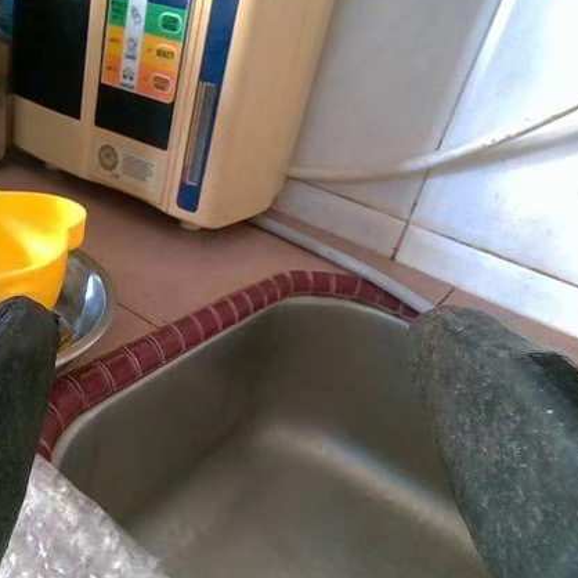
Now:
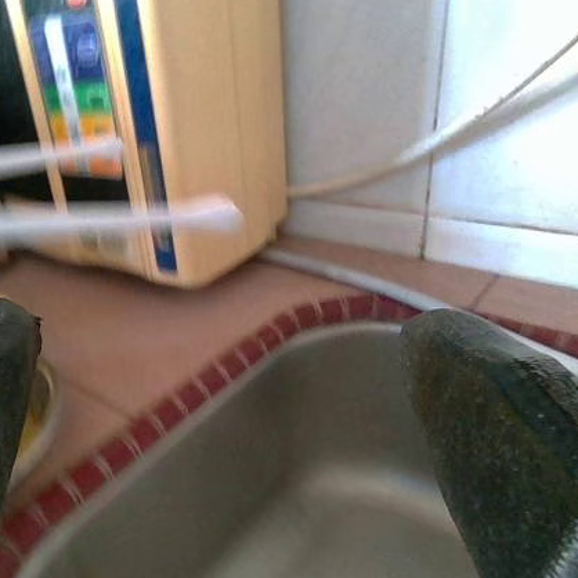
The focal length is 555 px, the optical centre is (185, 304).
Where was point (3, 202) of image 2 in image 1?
[15, 94]
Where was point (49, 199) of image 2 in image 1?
[74, 105]
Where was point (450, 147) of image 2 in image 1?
[447, 167]
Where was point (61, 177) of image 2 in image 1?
[98, 86]
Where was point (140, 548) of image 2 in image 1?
[134, 451]
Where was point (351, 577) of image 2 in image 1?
[286, 519]
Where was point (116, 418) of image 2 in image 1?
[139, 324]
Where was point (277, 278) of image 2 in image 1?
[270, 243]
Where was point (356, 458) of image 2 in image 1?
[305, 418]
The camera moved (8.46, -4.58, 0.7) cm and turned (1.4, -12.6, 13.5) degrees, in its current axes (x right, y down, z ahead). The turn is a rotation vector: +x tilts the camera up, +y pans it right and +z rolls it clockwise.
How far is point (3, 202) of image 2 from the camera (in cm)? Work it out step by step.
Match in image 1: (15, 94)
Lens distortion: small
With the camera's turn undone = (15, 94) rotated by (-1.4, 12.6, -13.5) degrees = (102, 148)
Shift in x = 102 - 3 = 99 px
Pixels from centre = 102 - 185 = -83 px
Depth = (focal length * move right - pixels from centre * move ahead) / shift = (555 * 8.46 - (-83) * 0.7) / 99 = (4695.3 - (-58.1)) / 99 = 4753.4 / 99 = 48.0 cm
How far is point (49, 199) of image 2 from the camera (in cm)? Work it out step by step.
Match in image 1: (74, 105)
Lens distortion: small
With the camera's turn undone = (74, 105) rotated by (-1.4, 12.6, -13.5) degrees = (157, 141)
Shift in x = 157 - 49 = 108 px
Pixels from centre = 157 - 185 = -28 px
Depth = (focal length * move right - pixels from centre * move ahead) / shift = (555 * 8.46 - (-28) * 0.7) / 108 = (4695.3 - (-19.6)) / 108 = 4714.9 / 108 = 43.7 cm
